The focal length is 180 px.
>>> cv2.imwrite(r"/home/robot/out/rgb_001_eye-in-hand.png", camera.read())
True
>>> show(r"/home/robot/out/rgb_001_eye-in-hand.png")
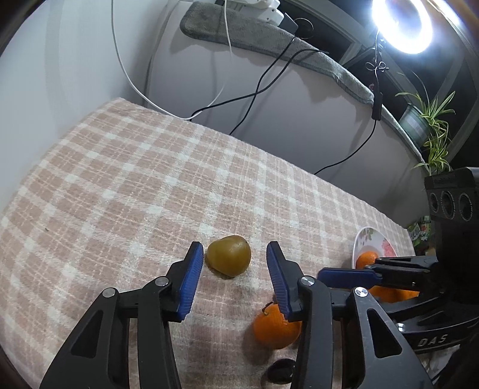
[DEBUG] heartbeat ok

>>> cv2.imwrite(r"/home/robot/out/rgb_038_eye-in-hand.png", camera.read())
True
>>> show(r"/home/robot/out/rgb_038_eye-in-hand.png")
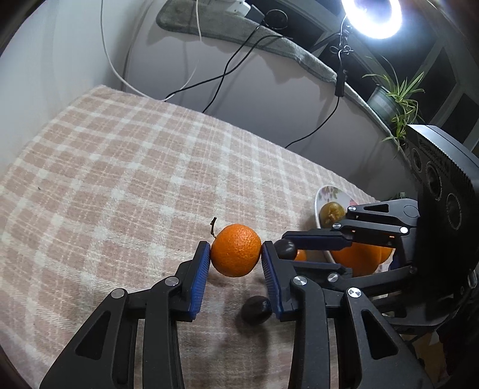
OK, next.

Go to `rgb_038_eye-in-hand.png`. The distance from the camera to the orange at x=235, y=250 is 10.9 cm.
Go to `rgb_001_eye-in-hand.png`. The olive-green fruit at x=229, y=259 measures 3.5 cm across.
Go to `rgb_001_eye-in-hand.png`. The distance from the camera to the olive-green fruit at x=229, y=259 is 13.0 cm.
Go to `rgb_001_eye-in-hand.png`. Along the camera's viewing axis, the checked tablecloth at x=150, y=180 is 16.5 cm out.
